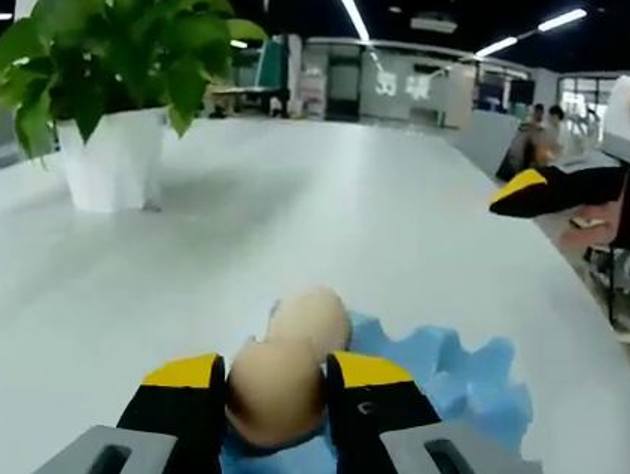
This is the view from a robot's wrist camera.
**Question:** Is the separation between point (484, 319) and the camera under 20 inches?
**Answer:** Yes.

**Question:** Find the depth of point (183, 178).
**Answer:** Around 19.2 inches.

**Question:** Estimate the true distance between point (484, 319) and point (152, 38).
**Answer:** Around 15.7 inches.

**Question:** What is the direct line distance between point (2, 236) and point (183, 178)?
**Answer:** Around 12.3 inches.

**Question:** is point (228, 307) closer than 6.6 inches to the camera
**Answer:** No.

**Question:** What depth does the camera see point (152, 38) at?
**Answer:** Around 9.4 inches.

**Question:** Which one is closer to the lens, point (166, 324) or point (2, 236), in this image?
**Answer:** Point (166, 324).

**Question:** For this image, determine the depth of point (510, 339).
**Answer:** Around 7.9 inches.

